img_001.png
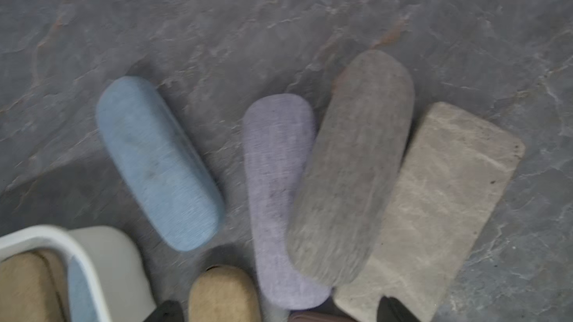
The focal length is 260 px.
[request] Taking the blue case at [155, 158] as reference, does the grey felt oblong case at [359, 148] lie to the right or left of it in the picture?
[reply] right
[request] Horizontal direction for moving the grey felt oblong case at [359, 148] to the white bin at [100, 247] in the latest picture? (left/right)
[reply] left
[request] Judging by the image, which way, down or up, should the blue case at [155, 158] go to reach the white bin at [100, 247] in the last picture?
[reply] down
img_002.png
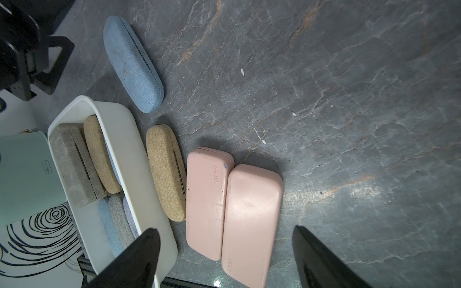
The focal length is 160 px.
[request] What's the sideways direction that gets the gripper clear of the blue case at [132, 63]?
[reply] right
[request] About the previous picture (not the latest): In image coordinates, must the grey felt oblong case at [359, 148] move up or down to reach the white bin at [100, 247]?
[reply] down
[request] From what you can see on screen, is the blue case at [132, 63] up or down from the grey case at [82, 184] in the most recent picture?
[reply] up
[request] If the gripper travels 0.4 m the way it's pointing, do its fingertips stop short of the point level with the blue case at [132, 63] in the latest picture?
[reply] no
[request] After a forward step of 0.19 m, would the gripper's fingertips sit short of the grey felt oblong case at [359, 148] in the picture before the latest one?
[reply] no
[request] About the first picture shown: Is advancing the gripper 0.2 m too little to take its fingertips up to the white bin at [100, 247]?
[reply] no
